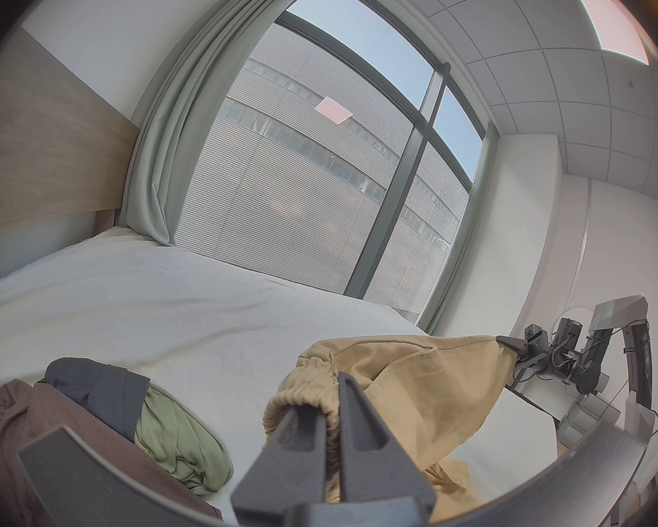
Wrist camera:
Input: depth from camera for the spot at (233, 133)
(Unit: m)
Output: 0.905
Input: Which is the more faraway one, the spot at (315, 181) or the spot at (506, 275)?
Output: spot at (506, 275)
Input: Report the depth value at the spot at (220, 308). (Unit: m)
Output: 0.524
Input: Please report the distance between the lens and the spot at (277, 319). (Unit: m)
Output: 0.633
